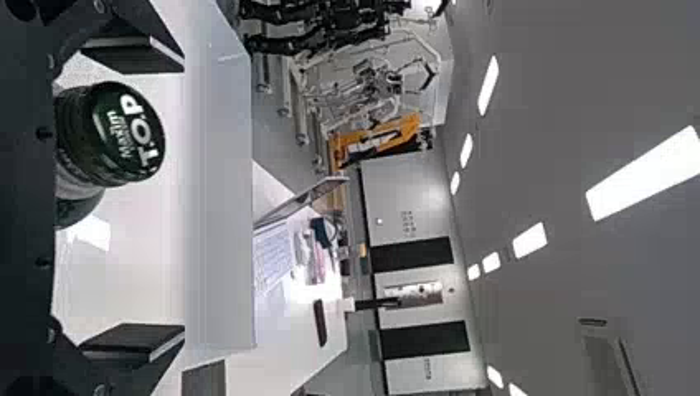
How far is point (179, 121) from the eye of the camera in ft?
1.36

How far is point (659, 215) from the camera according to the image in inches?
93.69

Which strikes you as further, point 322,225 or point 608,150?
point 608,150

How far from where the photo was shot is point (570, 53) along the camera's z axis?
321.4 cm

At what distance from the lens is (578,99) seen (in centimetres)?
315.2

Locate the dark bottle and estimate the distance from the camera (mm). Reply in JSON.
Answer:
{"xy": [122, 139], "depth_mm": 129}

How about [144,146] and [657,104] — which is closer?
[144,146]

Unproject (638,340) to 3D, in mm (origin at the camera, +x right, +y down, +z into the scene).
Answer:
(2169, 1107, 2721)

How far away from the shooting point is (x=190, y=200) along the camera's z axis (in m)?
0.39

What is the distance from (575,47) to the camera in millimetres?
3132

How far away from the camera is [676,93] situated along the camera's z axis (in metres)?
2.17

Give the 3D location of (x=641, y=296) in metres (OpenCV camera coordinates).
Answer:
(2.120, 0.739, 2.627)

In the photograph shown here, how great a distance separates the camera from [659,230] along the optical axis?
2393 millimetres

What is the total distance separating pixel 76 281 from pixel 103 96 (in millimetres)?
197

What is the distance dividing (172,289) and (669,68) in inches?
116.06

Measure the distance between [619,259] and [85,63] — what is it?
11.448ft

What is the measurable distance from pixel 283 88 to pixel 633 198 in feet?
10.40

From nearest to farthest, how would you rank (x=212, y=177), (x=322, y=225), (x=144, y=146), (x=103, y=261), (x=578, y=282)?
(x=144, y=146) → (x=103, y=261) → (x=212, y=177) → (x=322, y=225) → (x=578, y=282)
